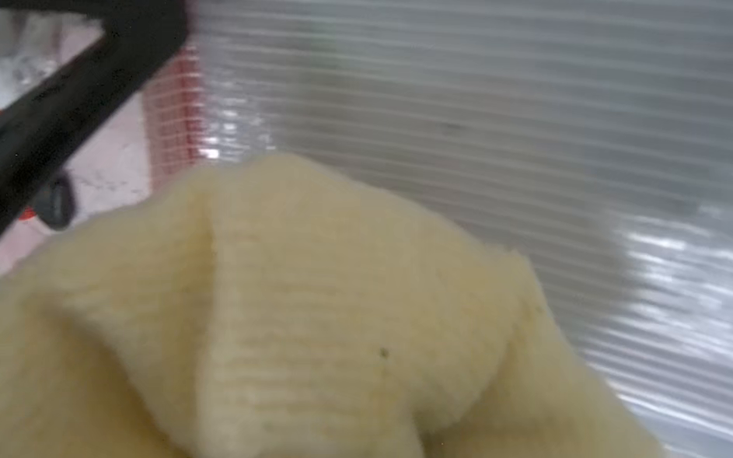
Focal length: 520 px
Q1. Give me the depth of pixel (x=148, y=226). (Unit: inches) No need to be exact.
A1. 3 in.

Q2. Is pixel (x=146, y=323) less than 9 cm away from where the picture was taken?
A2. Yes.

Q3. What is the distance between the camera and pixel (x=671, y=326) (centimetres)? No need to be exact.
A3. 11 cm.

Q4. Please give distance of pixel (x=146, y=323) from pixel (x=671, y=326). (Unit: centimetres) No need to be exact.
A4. 10 cm.

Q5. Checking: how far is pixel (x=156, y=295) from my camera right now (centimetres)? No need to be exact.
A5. 7 cm.

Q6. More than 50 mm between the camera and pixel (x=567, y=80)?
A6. Yes.

